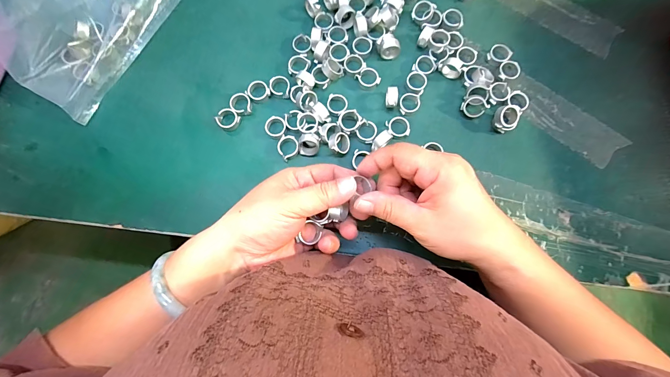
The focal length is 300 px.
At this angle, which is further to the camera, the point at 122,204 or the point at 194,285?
the point at 122,204

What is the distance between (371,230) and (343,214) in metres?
0.047

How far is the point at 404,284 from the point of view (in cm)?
20.2

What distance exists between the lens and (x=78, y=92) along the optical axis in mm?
300

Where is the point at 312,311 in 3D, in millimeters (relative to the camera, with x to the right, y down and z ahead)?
(-13, 68, 165)

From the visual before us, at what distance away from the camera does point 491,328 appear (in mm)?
163

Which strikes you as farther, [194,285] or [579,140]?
[579,140]

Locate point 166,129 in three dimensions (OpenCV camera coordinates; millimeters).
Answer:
(-173, -60, 306)

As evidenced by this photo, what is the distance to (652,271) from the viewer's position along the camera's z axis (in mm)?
278

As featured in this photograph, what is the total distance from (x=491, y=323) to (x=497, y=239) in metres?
0.060

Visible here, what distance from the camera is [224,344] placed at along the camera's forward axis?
5.63 inches

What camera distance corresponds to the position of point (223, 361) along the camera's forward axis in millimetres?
137

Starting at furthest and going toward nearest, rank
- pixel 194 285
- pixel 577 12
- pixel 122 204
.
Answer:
pixel 577 12 > pixel 122 204 > pixel 194 285

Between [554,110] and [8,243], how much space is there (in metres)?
1.550

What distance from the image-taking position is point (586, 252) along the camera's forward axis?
282 millimetres

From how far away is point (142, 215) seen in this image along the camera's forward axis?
0.292 metres

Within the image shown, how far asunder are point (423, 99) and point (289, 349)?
10.39 inches

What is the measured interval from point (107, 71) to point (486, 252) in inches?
15.49

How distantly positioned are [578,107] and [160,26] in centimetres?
45.2

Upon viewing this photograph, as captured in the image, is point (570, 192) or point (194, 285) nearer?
point (194, 285)

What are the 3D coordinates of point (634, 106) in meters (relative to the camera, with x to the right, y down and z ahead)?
(0.307, -0.084, 0.306)

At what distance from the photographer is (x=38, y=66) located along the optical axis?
28.8 centimetres

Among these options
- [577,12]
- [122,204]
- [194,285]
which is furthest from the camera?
[577,12]
